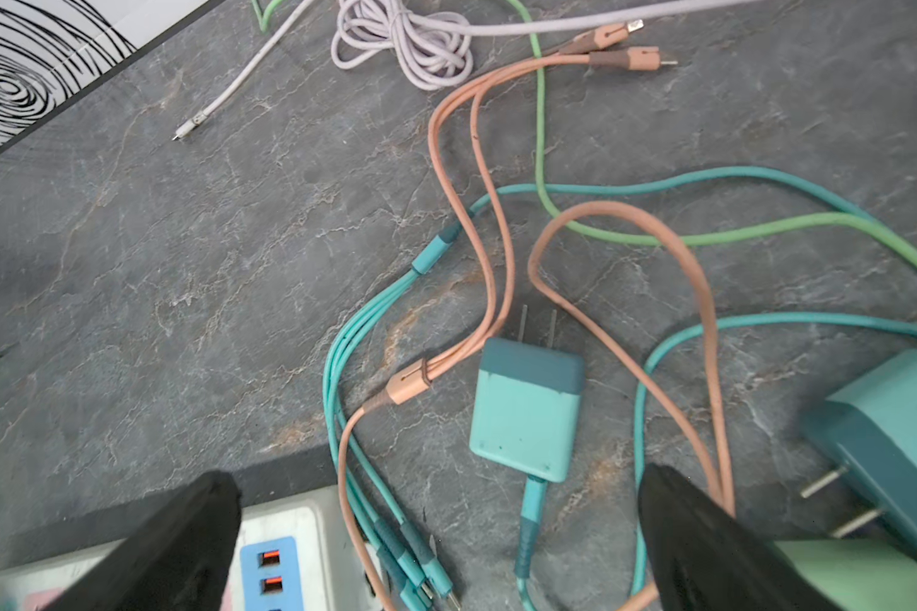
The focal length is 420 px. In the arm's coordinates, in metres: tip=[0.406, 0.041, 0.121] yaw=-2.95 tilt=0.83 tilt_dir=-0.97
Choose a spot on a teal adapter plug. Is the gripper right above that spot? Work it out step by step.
Teal adapter plug: at (527, 408)
Where the gripper would land: (516, 438)
Error right in the image ≈ 0.005 m
Error up in the image ≈ 0.010 m
Image right, in the arm's axes = (cos(yaw), sin(yaw)) = (cos(-2.95), sin(-2.95)) = (-0.982, -0.190)
Image up, in the arm's axes = (-sin(yaw), cos(yaw)) = (0.190, -0.982)
Move = error right * image right + error up * image up = 0.005 * (-0.982, -0.190) + 0.010 * (0.190, -0.982) = (-0.003, -0.011) m
Target = tip + move = (0.406, 0.041) + (-0.003, -0.011) = (0.403, 0.030) m
Length of the move = sqrt((-0.003)^2 + (-0.011)^2) = 0.011 m
Lined up (within 0.02 m)? 0.011 < 0.02, so yes
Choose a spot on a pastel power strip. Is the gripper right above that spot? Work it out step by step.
Pastel power strip: at (297, 565)
Where the gripper would land: (516, 438)
Error right in the image ≈ -0.100 m
Error up in the image ≈ -0.054 m
Image right, in the arm's axes = (cos(yaw), sin(yaw)) = (cos(-2.95), sin(-2.95)) = (-0.982, -0.190)
Image up, in the arm's axes = (-sin(yaw), cos(yaw)) = (0.190, -0.982)
Move = error right * image right + error up * image up = -0.100 * (-0.982, -0.190) + (-0.054) * (0.190, -0.982) = (0.088, 0.072) m
Target = tip + move = (0.406, 0.041) + (0.088, 0.072) = (0.494, 0.113) m
Length of the move = sqrt(0.088^2 + 0.072^2) = 0.114 m
Lined up (within 0.02 m)? 0.114 >= 0.02, so no
